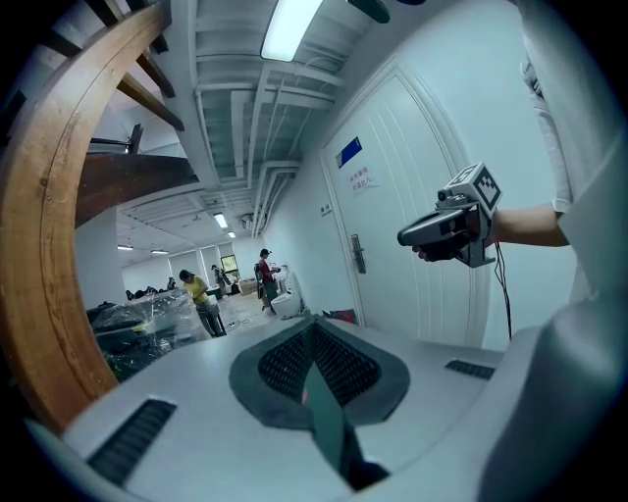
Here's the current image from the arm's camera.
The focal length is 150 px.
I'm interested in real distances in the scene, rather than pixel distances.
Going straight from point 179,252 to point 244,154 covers 4.64 m.
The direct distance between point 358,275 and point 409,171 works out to 0.93 m.
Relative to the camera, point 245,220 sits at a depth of 3.85 m.
